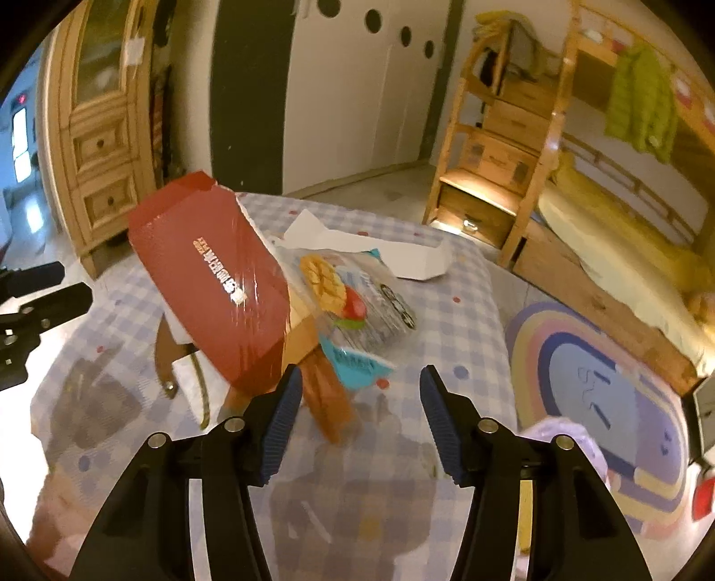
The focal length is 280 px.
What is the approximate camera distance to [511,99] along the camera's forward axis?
1.384 m

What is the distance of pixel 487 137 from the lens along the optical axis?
1176 millimetres

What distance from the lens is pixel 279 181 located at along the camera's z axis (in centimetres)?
120.3

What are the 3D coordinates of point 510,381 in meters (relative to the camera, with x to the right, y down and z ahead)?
(0.144, 0.074, 0.230)

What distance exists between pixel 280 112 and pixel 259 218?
0.950 metres

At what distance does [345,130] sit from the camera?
1341 millimetres

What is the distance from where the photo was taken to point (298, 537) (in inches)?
4.47

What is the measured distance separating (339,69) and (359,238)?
1284 millimetres

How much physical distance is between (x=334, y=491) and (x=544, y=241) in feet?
4.028

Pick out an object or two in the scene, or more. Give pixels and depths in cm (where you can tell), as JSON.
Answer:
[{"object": "torn white paper box", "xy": [414, 259], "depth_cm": 33.2}, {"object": "orange wrapper", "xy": [331, 402], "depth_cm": 15.9}, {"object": "pale bag", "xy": [549, 427], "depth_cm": 33.8}, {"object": "rainbow rug", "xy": [603, 380]}, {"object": "red carton", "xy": [215, 286], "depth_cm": 14.8}]

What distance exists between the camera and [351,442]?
0.166 m

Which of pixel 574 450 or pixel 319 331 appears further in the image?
pixel 319 331

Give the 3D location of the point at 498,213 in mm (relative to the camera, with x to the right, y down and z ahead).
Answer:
(671, -442, 1177)

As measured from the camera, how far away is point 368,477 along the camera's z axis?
0.488ft

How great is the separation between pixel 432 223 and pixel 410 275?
120.7 cm

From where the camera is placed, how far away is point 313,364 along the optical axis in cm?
18.2

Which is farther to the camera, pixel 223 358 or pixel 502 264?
pixel 502 264

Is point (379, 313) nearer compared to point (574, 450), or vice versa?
point (574, 450)
